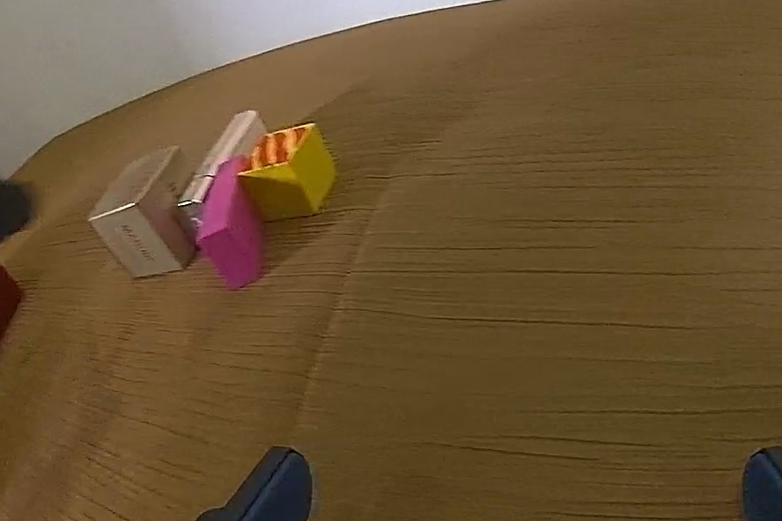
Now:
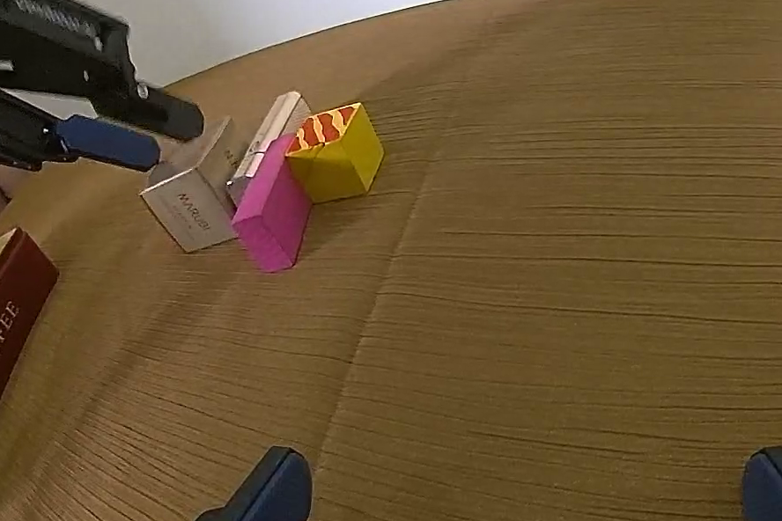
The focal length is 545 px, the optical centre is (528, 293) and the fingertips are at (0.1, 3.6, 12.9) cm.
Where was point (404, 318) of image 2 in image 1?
[361, 333]
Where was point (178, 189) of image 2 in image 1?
[121, 220]
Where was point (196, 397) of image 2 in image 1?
[159, 414]
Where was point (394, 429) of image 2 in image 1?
[356, 441]
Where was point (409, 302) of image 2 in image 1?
[366, 317]
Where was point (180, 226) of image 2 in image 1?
[128, 254]
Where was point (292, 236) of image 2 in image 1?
[248, 254]
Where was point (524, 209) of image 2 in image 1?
[478, 223]
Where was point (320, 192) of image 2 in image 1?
[274, 210]
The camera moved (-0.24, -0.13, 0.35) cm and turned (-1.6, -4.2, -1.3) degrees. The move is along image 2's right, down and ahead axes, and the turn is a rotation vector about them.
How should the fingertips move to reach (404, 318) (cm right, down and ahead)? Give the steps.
Match in image 1: (361, 333)
Lens distortion: small
Corrected for the turn = (361, 333) rotated by (1.6, 4.2, 1.3) degrees = (403, 314)
Disparity in y = 314 - 318 = -4 px, too small to triangulate
Depth by eye ≈ 18.4 cm
Right of the camera = (x - centre x) * depth / focal length = (404 - 528) * 18.4 / 545 = -4.2 cm
Down from the camera = (y - centre y) * depth / focal length = (318 - 293) * 18.4 / 545 = 0.8 cm
Offset = (right, down, depth) - fingertips = (-4.2, 0.8, 18.4) - (0.1, 3.6, 12.9) = (-4.3, -2.8, 5.5) cm
Between the fingers? no
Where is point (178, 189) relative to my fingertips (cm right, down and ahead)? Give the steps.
Match in image 1: (121, 220)
Lens distortion: too large to triangulate
Depth by eye ≈ 21.4 cm
Right of the camera ≈ -16.4 cm
Down from the camera ≈ -4.9 cm
Offset = (right, down, depth) - fingertips = (-16.4, -4.9, 21.4) - (0.1, 3.6, 12.9) = (-16.5, -8.5, 8.5) cm
Between the fingers? no
